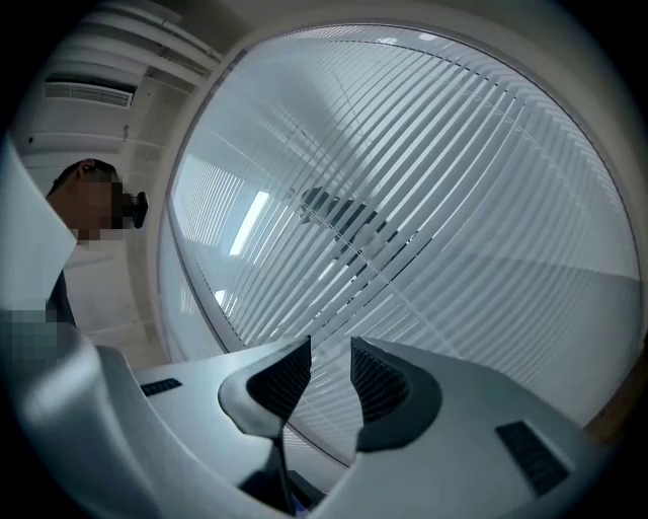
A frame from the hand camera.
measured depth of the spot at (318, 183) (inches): 10.5
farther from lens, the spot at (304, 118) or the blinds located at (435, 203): spot at (304, 118)
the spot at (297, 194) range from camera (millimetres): 287
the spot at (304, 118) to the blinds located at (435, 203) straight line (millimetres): 318
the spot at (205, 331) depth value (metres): 0.481
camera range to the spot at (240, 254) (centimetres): 37.3
